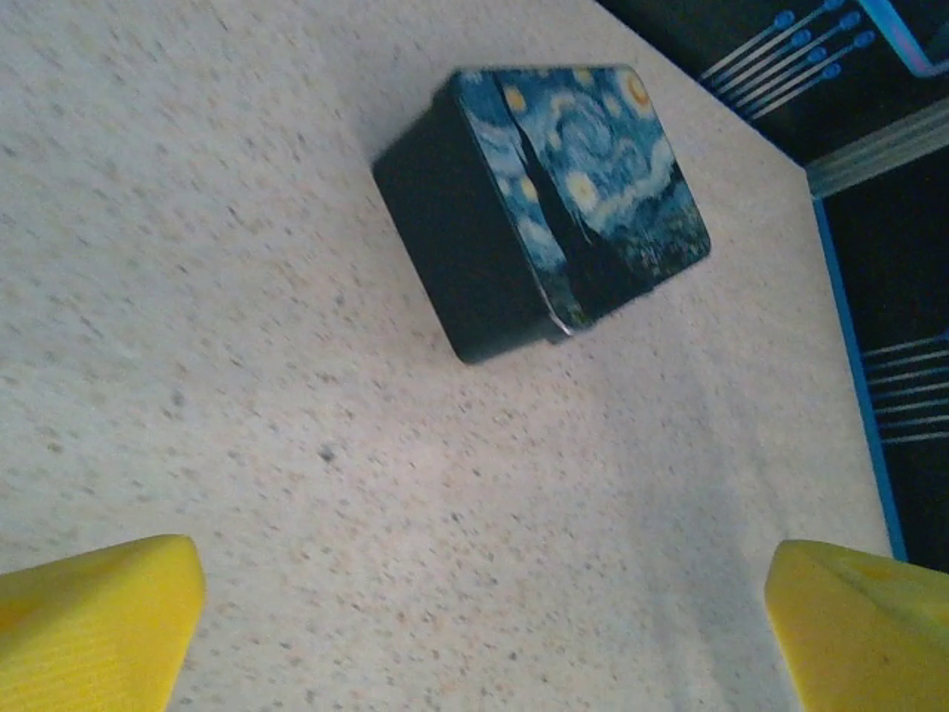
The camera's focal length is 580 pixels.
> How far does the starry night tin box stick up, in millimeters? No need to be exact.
76
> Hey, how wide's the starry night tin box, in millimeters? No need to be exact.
126
